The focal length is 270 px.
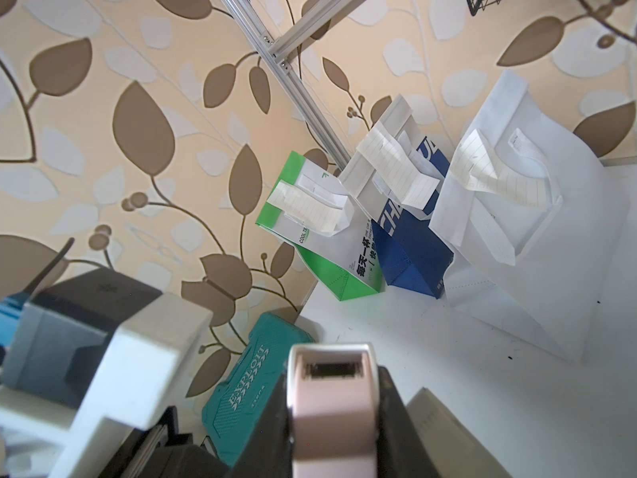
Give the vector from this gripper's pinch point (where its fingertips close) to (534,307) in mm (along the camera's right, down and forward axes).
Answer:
(232, 21, 189)

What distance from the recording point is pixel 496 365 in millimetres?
357

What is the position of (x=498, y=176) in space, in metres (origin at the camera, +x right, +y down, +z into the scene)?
(0.203, -0.066, 0.293)

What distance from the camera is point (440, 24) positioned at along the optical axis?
0.42 meters

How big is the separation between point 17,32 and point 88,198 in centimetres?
23.8

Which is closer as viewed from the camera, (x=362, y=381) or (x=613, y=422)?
(x=362, y=381)

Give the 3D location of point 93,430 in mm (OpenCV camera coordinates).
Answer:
(-72, 57, 90)

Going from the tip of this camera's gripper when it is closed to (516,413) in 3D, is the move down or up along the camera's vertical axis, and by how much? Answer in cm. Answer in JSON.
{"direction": "down", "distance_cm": 14.8}

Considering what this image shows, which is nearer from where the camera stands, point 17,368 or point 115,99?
point 17,368

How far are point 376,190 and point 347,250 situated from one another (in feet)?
0.53

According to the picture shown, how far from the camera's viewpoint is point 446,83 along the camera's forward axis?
487 millimetres

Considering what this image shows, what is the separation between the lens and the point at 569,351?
30.9 centimetres

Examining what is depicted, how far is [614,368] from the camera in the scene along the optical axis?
286mm

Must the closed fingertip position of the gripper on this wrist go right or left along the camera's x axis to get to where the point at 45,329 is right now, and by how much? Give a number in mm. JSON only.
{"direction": "left", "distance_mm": 91}

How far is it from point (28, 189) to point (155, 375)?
1.778 ft

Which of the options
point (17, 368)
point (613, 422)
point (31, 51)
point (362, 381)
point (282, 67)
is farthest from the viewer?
point (282, 67)

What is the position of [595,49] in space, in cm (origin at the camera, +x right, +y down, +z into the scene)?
(38.2, -24.3, 34.8)

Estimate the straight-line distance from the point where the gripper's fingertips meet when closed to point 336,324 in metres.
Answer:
0.50

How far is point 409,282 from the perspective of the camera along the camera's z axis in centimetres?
48.1

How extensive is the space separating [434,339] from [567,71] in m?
0.43

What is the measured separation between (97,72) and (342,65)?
0.46 m

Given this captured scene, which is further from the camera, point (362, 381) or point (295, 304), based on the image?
point (295, 304)

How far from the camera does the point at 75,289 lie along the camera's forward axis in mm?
98

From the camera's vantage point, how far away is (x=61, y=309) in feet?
0.30

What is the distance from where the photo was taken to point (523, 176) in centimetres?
29.9

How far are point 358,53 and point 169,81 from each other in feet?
1.26

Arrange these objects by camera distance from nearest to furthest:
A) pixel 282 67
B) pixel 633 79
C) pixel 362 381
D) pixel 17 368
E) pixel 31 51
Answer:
pixel 362 381
pixel 17 368
pixel 633 79
pixel 31 51
pixel 282 67
